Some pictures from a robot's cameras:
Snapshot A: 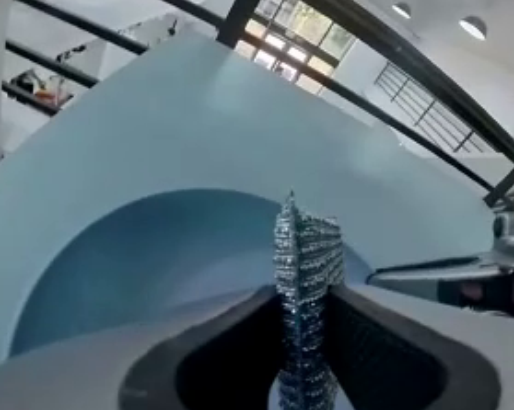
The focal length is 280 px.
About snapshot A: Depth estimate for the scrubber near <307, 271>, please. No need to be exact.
105 mm.
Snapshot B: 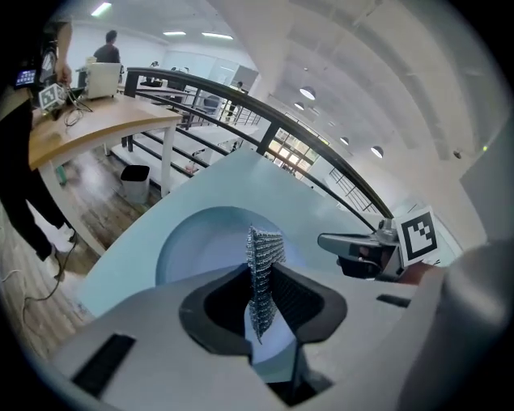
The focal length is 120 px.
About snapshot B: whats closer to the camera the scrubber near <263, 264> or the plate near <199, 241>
The scrubber.
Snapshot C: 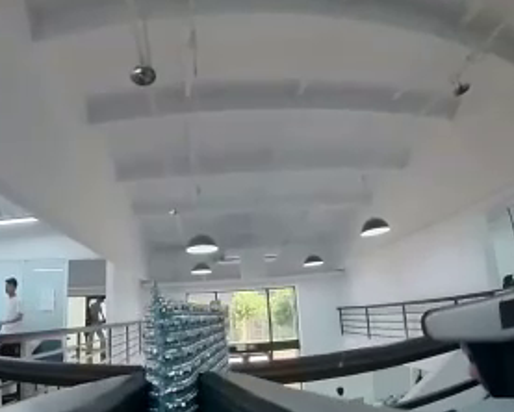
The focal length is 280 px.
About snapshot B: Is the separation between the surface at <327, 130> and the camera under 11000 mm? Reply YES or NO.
YES.
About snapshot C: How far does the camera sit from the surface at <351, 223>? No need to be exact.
7388 mm.
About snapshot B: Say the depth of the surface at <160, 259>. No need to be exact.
125 mm.
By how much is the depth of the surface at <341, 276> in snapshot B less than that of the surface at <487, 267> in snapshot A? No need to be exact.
92 mm.
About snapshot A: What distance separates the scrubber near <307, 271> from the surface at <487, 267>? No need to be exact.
150 mm.
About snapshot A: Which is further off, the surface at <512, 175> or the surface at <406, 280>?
The surface at <512, 175>.
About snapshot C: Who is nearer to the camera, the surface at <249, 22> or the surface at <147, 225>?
The surface at <249, 22>.
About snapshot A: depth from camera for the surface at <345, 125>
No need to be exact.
627 mm.
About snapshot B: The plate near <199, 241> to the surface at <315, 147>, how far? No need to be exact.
807 mm.
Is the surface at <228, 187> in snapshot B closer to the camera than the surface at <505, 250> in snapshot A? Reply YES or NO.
NO.
